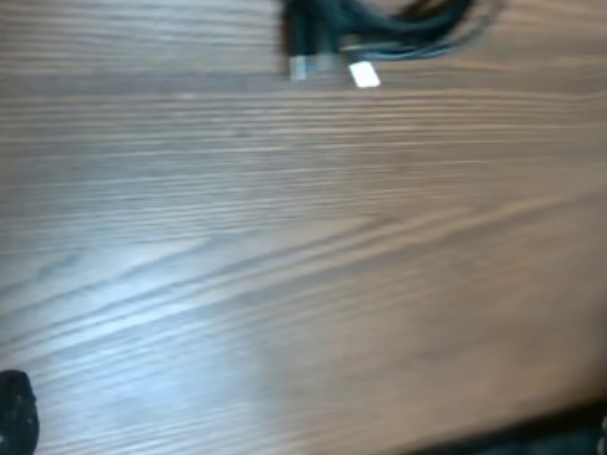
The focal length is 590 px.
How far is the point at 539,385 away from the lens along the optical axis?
481mm

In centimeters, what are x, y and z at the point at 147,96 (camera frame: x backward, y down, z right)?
(-28.8, -6.4, -7.6)

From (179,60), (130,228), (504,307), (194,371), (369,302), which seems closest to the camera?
(179,60)

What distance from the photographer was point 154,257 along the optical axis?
323 mm

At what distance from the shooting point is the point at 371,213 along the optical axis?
358 millimetres

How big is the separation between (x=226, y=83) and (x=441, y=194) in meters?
0.15

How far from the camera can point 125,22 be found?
271mm

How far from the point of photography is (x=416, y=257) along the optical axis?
38.4cm

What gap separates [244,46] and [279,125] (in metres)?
0.05

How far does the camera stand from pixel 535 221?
1.334 feet

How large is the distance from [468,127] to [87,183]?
222mm

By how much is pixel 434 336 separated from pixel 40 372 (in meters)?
0.25

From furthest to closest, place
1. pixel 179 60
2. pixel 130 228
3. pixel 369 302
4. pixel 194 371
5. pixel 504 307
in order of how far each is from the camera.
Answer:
pixel 504 307 → pixel 369 302 → pixel 194 371 → pixel 130 228 → pixel 179 60

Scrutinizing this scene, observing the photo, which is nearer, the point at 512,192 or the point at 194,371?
the point at 194,371

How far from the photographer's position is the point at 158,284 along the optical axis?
33.1 cm

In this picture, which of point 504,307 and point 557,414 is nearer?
point 504,307

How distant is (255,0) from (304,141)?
0.259 feet

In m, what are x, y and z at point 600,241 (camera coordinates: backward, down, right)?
(-0.437, 0.010, 0.227)

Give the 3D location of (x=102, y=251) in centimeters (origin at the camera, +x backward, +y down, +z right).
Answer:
(-31.2, 1.2, -10.5)

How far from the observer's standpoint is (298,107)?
0.32m

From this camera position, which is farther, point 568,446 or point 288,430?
point 568,446

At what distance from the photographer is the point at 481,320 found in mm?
427

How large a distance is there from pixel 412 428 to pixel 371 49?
291mm
